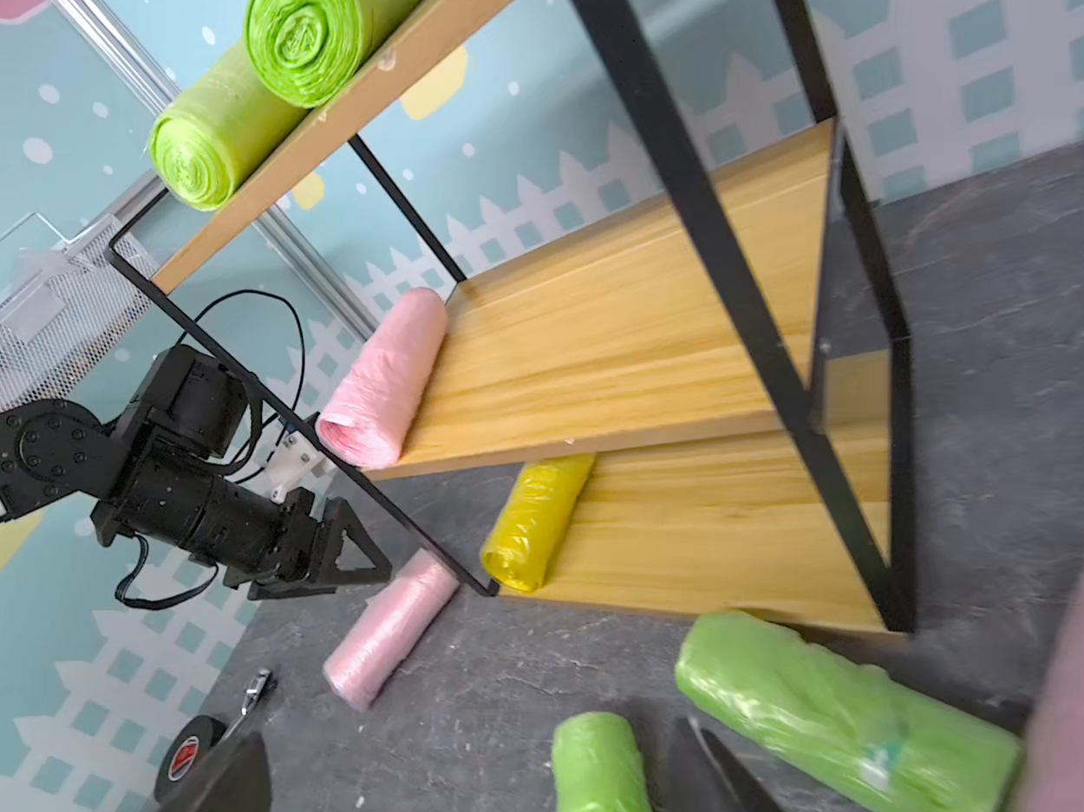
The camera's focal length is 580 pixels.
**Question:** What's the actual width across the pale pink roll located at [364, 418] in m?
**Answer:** 0.050

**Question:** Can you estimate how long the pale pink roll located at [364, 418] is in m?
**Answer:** 0.137

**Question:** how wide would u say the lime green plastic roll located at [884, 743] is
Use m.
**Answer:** 0.056

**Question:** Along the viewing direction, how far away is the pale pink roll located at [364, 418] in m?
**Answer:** 0.370

